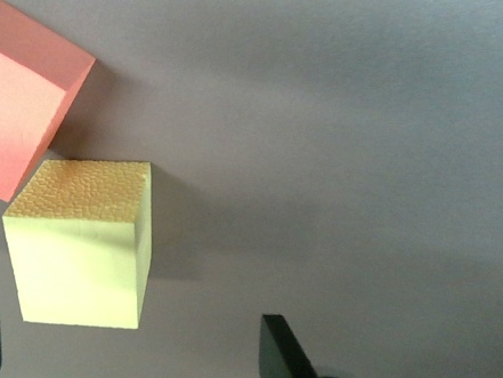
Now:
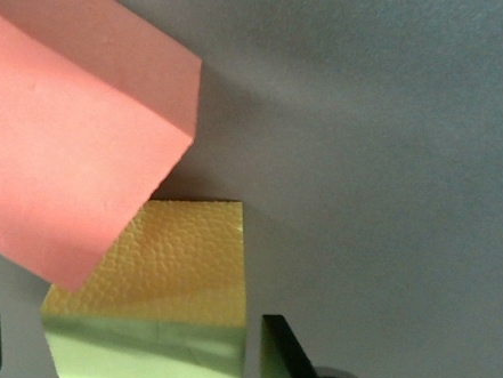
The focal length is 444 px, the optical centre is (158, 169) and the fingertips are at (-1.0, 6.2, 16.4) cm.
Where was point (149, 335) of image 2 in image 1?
[74, 229]
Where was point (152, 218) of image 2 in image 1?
[85, 170]
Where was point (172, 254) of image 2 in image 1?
[95, 188]
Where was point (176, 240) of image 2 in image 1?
[99, 181]
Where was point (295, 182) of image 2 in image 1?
[179, 143]
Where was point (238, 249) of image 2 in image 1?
[140, 186]
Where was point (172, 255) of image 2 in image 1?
[95, 189]
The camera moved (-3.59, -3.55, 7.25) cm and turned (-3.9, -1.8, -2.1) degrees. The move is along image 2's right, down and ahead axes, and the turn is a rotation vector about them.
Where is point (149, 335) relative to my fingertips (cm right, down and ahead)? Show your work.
Match in image 1: (74, 229)
Lens distortion: small
Without the rotation = (74, 229) rotated by (3.9, 1.8, 2.1) degrees = (87, 195)
Parallax in y = 195 - 335 = -140 px
Pixels from centre = 195 - 169 = 26 px
Depth = (focal length · move down - pixels from centre · move ahead) / parallax = (444 · (-3.55) - 26 · 7.25) / (-140) = (-1576.2 - 188.5) / (-140) = -1764.7 / (-140) = 12.6 cm
Right of the camera = (x - centre x) · depth / focal length = (149 - 158) · 12.6 / 444 = -0.3 cm
Down from the camera = (y - centre y) · depth / focal length = (335 - 169) · 12.6 / 444 = 4.7 cm
Offset = (right, down, depth) - fingertips = (-0.3, 4.7, 12.6) - (-1.0, 6.2, 16.4) = (0.7, -1.5, -3.8) cm
Between the fingers? maybe
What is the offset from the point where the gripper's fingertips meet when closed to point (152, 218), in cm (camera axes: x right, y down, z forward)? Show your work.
Match in image 1: (85, 170)
Lens distortion: small
Without the rotation = (85, 170) rotated by (3.9, 1.8, 2.1) degrees = (100, 137)
Parallax in y = 137 - 218 = -81 px
Pixels from centre = 137 - 169 = -32 px
Depth = (focal length · move down - pixels from centre · move ahead) / parallax = (444 · (-3.55) - (-32) · 7.25) / (-81) = (-1576.2 - (-232)) / (-81) = -1344.2 / (-81) = 16.6 cm
Right of the camera = (x - centre x) · depth / focal length = (152 - 158) · 16.6 / 444 = -0.2 cm
Down from the camera = (y - centre y) · depth / focal length = (218 - 169) · 16.6 / 444 = 1.8 cm
Offset = (right, down, depth) - fingertips = (-0.2, 1.8, 16.6) - (-1.0, 6.2, 16.4) = (0.8, -4.4, 0.2) cm
Between the fingers? no
